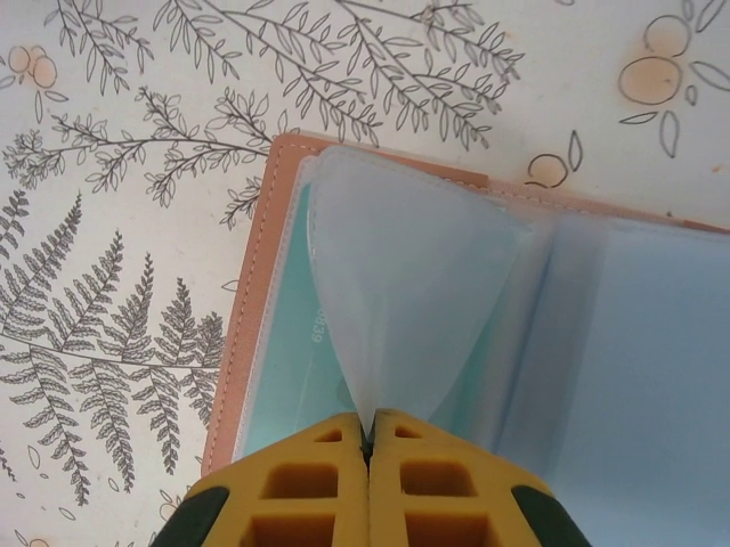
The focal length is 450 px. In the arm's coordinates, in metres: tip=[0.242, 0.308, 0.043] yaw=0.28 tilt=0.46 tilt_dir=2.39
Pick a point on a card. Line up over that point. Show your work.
Card: pixel (286, 377)
Where the gripper would land: (391, 398)
Error right in the image ≈ -0.031 m
Error up in the image ≈ 0.002 m
Image right, in the arm's axes = (cos(yaw), sin(yaw)) = (cos(0.28), sin(0.28)) = (0.961, 0.276)
Image up, in the arm's axes = (-sin(yaw), cos(yaw)) = (-0.276, 0.961)
Move = error right × image right + error up × image up = -0.031 × (0.961, 0.276) + 0.002 × (-0.276, 0.961) = (-0.030, -0.007) m
New position = tip + move = (0.242, 0.308) + (-0.030, -0.007) = (0.212, 0.301) m
Distance to move = √((-0.030)² + (-0.007)²) = 0.031 m
Already lined up (within 0.02 m)? 0.031 ≥ 0.02, so no
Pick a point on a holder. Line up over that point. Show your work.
Holder: pixel (242, 343)
Where the gripper would land: (391, 398)
Error right in the image ≈ -0.045 m
Error up in the image ≈ 0.011 m
Image right, in the arm's axes = (cos(yaw), sin(yaw)) = (cos(0.28), sin(0.28)) = (0.961, 0.276)
Image up, in the arm's axes = (-sin(yaw), cos(yaw)) = (-0.276, 0.961)
Move = error right × image right + error up × image up = -0.045 × (0.961, 0.276) + 0.011 × (-0.276, 0.961) = (-0.046, -0.002) m
New position = tip + move = (0.242, 0.308) + (-0.046, -0.002) = (0.196, 0.306) m
Distance to move = √((-0.046)² + (-0.002)²) = 0.046 m
Already lined up (within 0.02 m)? 0.046 ≥ 0.02, so no
